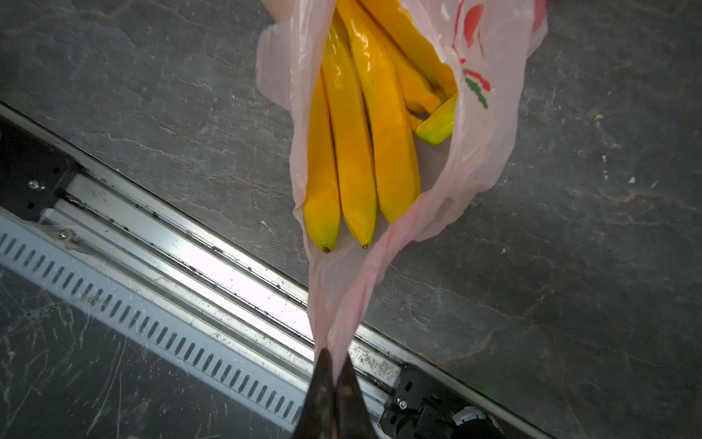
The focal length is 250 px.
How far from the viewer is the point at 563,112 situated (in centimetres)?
32.3

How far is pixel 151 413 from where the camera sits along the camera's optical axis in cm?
25.4

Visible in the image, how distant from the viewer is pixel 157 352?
0.259 m

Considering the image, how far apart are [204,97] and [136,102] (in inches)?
2.88

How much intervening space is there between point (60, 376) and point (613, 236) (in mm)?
655

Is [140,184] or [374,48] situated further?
[140,184]

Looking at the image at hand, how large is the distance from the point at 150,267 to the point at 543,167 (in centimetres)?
48.1

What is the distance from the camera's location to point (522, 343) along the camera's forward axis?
0.979 feet

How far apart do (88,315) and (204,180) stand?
0.572ft

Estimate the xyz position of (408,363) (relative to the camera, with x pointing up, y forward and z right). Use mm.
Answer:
(-155, 285, 82)

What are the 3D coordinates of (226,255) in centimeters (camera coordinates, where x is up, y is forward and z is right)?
(-3.7, 27.3, -12.4)

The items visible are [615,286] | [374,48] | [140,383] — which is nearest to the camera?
[374,48]

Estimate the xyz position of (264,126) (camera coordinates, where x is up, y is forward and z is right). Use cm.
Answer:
(10.1, 28.6, -8.5)

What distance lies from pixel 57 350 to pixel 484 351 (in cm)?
46.4

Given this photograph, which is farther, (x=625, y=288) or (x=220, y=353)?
(x=625, y=288)

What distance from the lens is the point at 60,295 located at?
25.4cm

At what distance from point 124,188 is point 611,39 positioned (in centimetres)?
64.4

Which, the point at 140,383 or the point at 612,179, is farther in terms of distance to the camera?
the point at 612,179

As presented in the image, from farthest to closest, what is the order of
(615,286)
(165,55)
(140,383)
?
(615,286)
(165,55)
(140,383)

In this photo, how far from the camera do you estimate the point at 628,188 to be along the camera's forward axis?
1.067 ft

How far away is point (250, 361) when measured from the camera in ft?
0.877

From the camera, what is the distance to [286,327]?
0.274 meters

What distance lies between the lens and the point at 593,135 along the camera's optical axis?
0.325 m
